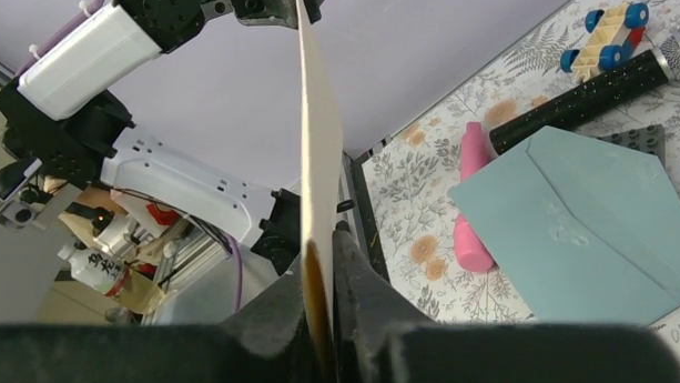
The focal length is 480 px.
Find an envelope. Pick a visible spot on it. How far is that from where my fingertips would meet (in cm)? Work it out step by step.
Where the fingertips would meet: pixel (331, 239), depth ≈ 14.9 cm
Envelope: pixel (572, 210), depth ≈ 44.7 cm
Forward = object depth - fingertip depth = 44.7 - 14.9 = 29.8 cm
Right of the fingertips ≈ 22.4 cm
Down from the fingertips ≈ 1.0 cm
Total distance = √(forward² + right² + down²) = √(29.8² + 22.4² + 1.0²) = 37.3 cm
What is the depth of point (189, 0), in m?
0.353
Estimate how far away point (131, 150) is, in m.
0.533
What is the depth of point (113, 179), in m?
0.526
